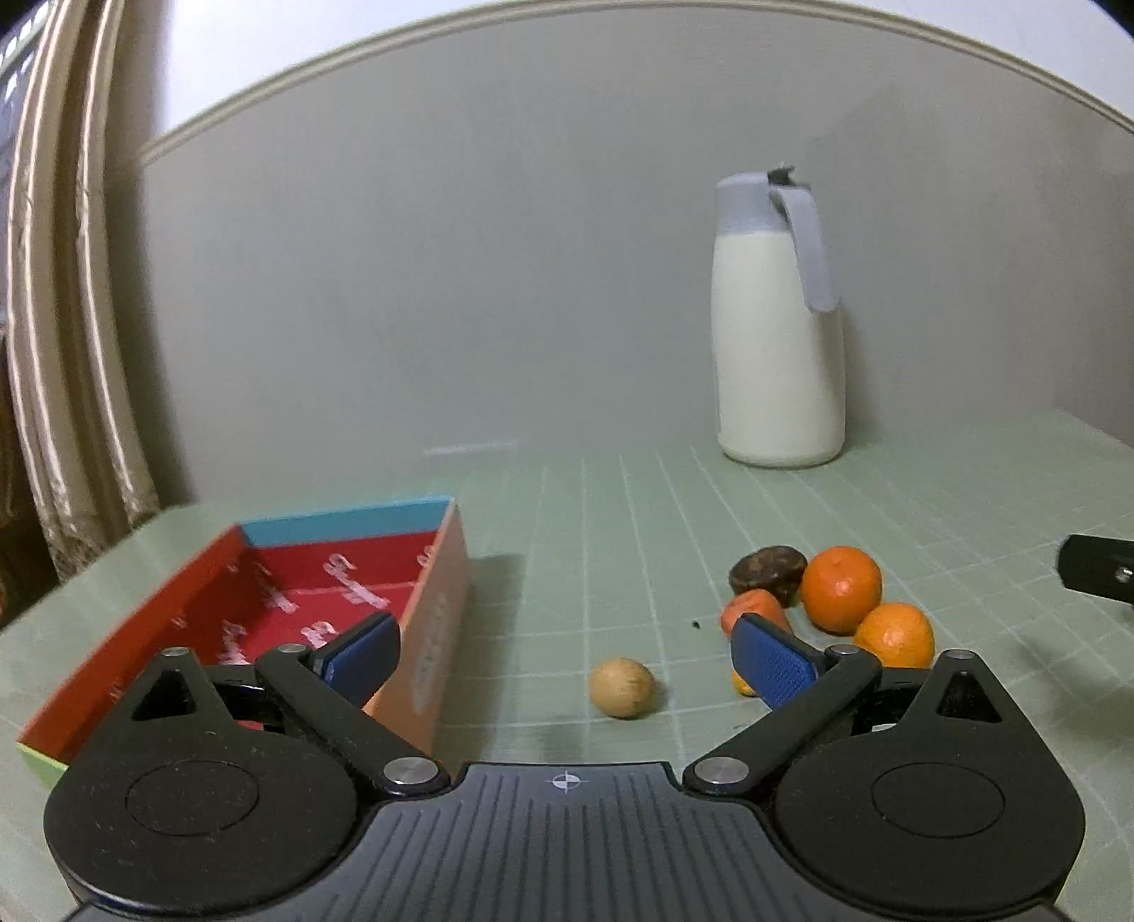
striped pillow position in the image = not in view
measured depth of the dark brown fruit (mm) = 260
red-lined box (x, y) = <284, 589>
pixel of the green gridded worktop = <603, 511>
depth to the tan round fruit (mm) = 201
